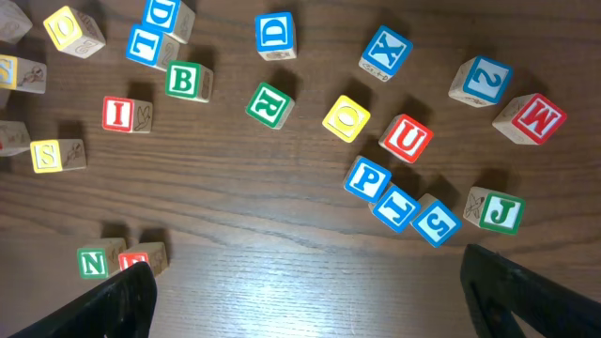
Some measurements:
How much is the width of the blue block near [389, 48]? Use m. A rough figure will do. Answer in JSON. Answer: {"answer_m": 0.03}
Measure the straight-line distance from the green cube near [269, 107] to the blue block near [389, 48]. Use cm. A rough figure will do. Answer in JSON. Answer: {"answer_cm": 11}
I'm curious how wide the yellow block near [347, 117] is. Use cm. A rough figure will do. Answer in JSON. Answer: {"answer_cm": 3}
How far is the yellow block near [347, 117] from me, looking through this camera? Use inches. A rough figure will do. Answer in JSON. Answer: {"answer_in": 10}
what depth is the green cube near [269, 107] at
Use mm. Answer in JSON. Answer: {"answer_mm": 257}
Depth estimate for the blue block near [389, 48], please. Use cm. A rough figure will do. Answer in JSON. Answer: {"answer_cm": 24}
